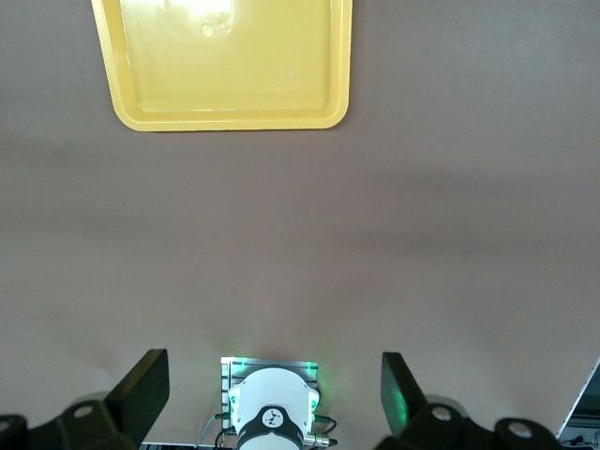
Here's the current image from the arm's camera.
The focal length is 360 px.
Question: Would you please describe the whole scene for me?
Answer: The view shows a plain greyish-brown surface with a shallow yellow tray partly in view at the top. Along the bottom edge, two dark gripper fingers sit on the left and right, with a white and black mechanical device lit by green light between them. The surface in the middle looks empty apart from soft shadows.

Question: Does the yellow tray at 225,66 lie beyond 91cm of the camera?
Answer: No.

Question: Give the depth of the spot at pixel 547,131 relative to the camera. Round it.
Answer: About 56cm.

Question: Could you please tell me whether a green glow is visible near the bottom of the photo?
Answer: Yes, there is.

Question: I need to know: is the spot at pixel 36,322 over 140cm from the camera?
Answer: No.

